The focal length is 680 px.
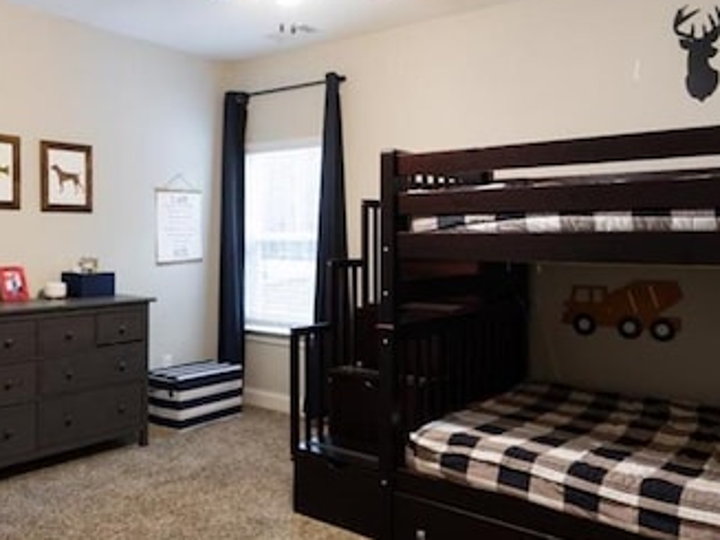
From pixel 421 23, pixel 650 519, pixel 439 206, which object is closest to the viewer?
pixel 650 519

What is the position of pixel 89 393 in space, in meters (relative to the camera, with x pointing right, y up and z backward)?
(-1.48, -0.67, -3.55)

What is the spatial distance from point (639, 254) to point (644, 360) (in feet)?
4.60

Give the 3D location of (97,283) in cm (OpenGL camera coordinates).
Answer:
(-158, -8, -391)

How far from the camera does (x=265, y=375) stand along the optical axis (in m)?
4.83

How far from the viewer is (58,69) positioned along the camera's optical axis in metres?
3.88

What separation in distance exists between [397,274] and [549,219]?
1.96 feet

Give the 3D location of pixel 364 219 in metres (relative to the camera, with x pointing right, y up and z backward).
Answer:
(0.01, 0.26, -3.51)

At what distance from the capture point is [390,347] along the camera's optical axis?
2.66 m

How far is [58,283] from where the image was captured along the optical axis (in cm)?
387

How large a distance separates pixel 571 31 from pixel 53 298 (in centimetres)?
318

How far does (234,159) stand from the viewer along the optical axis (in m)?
4.78

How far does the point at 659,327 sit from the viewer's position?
3376mm

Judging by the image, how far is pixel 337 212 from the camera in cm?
432

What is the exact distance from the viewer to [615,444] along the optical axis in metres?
2.59

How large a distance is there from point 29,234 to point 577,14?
3248 millimetres

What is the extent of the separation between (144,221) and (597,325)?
9.39 feet

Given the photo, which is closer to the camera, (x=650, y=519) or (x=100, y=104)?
(x=650, y=519)

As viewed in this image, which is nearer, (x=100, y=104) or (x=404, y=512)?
(x=404, y=512)

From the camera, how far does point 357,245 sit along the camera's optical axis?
4.36m

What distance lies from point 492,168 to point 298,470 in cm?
155

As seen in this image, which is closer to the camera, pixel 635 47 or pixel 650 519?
pixel 650 519

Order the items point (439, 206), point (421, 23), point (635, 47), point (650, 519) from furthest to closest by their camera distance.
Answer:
1. point (421, 23)
2. point (635, 47)
3. point (439, 206)
4. point (650, 519)
